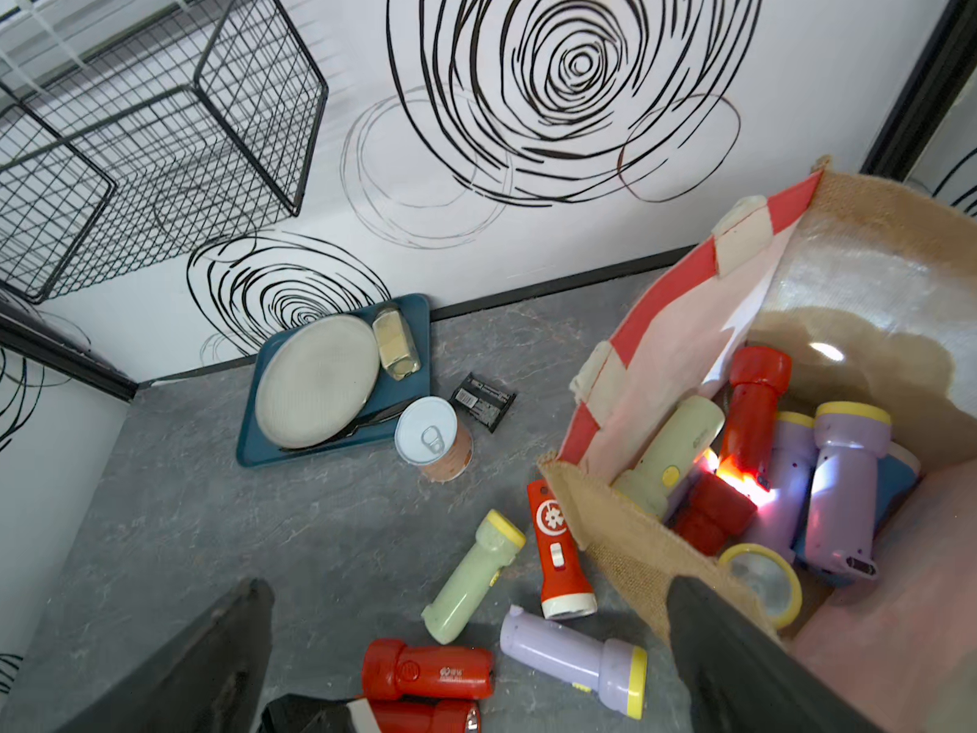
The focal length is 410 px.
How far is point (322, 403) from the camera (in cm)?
58.4
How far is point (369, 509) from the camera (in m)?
0.501
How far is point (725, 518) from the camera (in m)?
0.336
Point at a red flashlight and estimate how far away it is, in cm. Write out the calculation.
Pixel: (441, 673)
Opposite edges: (363, 669), (492, 669)
Span in the image = 492 - 363 = 129 px
True span ≈ 12.1 cm
Distance = focal length * true span / span in the image = 410 * 12.1 / 129 = 38.5 cm
